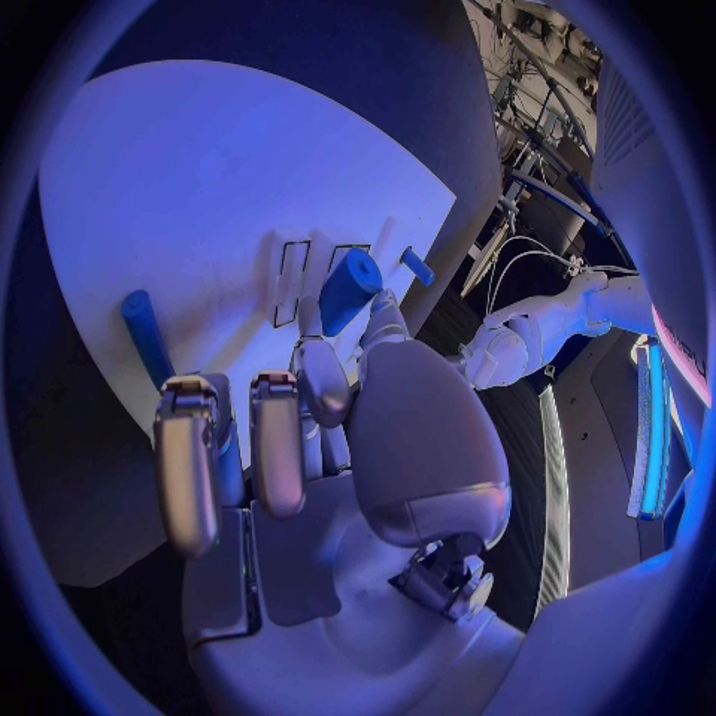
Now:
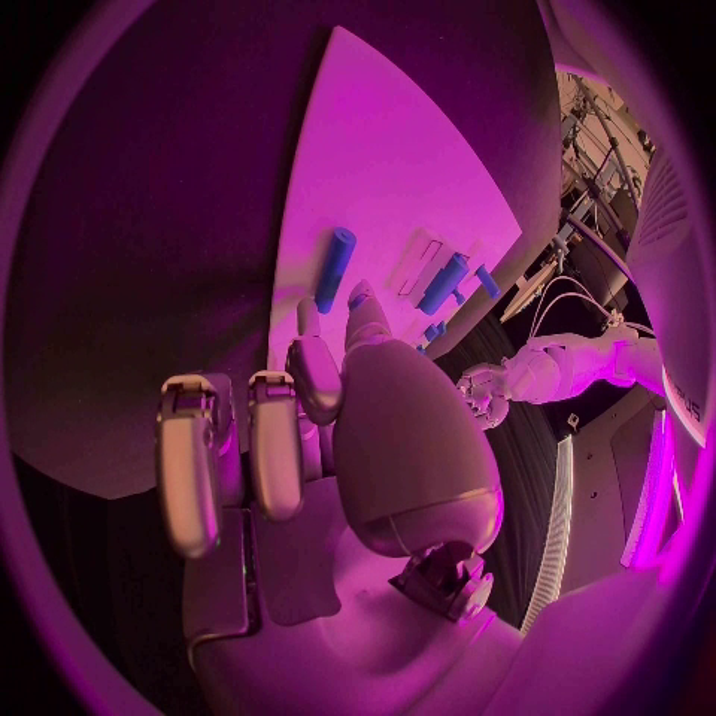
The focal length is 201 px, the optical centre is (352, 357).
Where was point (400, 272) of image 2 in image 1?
[268, 298]
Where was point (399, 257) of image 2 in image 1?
[254, 282]
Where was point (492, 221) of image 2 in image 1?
[404, 188]
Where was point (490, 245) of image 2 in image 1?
[412, 221]
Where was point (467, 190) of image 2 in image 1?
[335, 153]
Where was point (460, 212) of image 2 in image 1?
[335, 188]
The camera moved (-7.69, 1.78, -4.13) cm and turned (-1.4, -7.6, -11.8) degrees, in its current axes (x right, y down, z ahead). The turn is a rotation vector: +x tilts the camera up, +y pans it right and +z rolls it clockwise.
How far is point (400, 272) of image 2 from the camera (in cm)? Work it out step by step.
Same point in image 1: (268, 298)
Lens distortion: too large to triangulate
Estimated depth ≈ 17.7 cm
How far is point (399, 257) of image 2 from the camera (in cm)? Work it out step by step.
Same point in image 1: (254, 282)
Lens distortion: too large to triangulate
Estimated depth ≈ 16.2 cm
